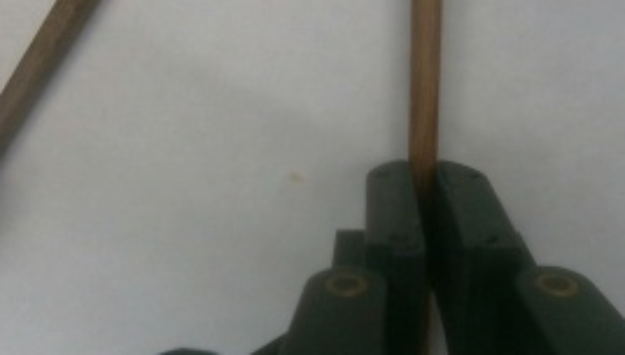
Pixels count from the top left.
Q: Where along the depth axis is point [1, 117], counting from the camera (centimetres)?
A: ~12.9 centimetres.
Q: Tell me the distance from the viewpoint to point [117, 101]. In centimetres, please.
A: ~12.3 centimetres.
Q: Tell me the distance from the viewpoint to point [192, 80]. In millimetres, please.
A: ~118 millimetres.
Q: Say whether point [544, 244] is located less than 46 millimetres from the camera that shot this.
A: No.
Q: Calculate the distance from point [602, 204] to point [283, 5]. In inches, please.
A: ~3.2 inches.
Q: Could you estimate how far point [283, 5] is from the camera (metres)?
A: ~0.111 metres.
